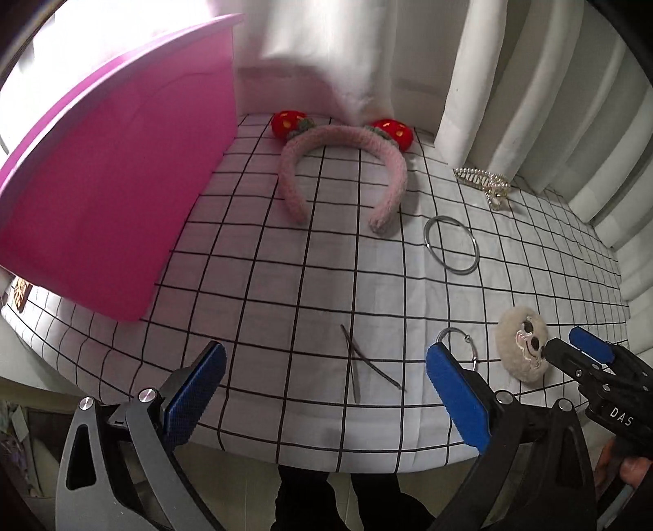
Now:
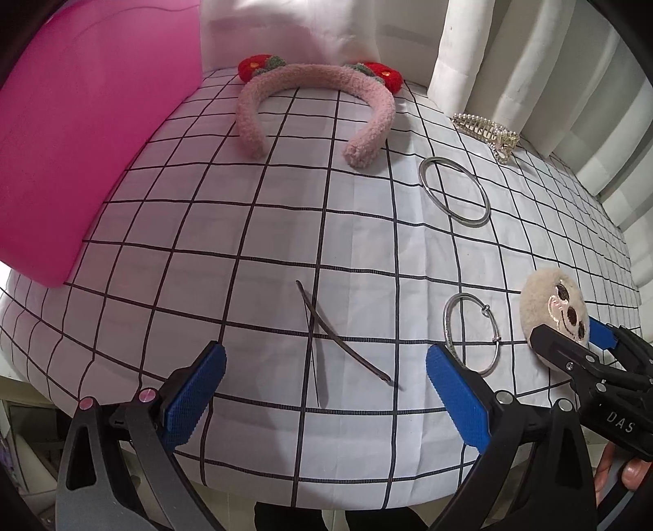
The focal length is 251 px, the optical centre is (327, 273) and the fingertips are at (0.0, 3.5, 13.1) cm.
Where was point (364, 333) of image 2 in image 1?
[383, 356]
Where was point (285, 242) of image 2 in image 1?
[329, 295]
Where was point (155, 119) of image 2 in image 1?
[204, 174]
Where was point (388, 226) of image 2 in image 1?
[400, 281]
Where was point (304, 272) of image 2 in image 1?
[344, 316]
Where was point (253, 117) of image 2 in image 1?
[295, 187]
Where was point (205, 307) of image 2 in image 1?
[276, 341]
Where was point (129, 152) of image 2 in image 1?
[185, 205]
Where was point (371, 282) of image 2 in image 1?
[388, 323]
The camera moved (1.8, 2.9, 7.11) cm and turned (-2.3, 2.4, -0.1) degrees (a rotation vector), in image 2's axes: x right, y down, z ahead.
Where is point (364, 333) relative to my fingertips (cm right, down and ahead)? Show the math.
Same point in image 1: (383, 356)
Lens distortion: too large to triangulate
Depth: about 13.0 cm
Right of the camera = (x - centre x) * depth / focal length = (364 - 327) * 13.0 / 251 = 1.9 cm
Down from the camera = (y - centre y) * depth / focal length = (333 - 273) * 13.0 / 251 = 3.1 cm
From the fingertips = (right, down, depth) - fingertips = (1.9, 3.1, 13.0) - (0.0, 3.5, 13.1) = (1.9, -0.4, -0.1) cm
Is that point where the fingertips would close? yes
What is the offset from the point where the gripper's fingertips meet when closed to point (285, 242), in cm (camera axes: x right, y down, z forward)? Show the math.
Same point in image 1: (329, 295)
Lens distortion: small
Without the rotation = (329, 295) rotated by (2.3, -2.4, 0.1) degrees = (318, 285)
Shift in y = 285 - 242 = 43 px
Pixels from centre = 285 - 273 = 12 px
Depth = (focal length * move down - pixels from centre * move ahead) / shift = (251 * 2.9 - 12 * 7.11) / 43 = (727.9 - 85.32) / 43 = 642.58 / 43 = 14.9 cm
Right of the camera = (x - centre x) * depth / focal length = (285 - 327) * 14.9 / 251 = -2.5 cm
Down from the camera = (y - centre y) * depth / focal length = (242 - 273) * 14.9 / 251 = -1.8 cm
From the fingertips = (right, down, depth) - fingertips = (-2.5, -1.8, 14.9) - (0.0, 3.5, 13.1) = (-2.5, -5.3, 1.8) cm
Is that point where the fingertips would close? no
